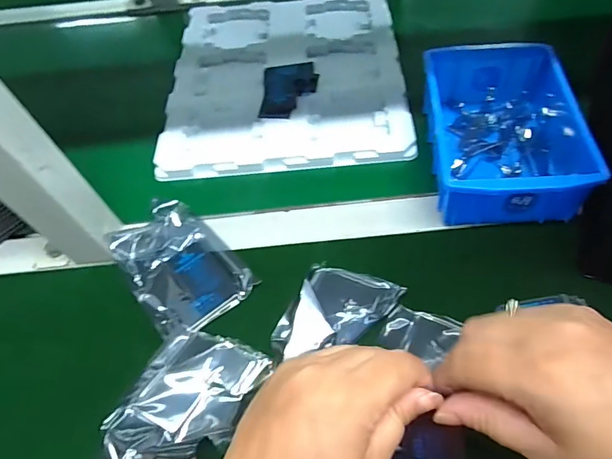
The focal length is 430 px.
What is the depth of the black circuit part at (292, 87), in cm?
50.0
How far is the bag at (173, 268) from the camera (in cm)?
38.1
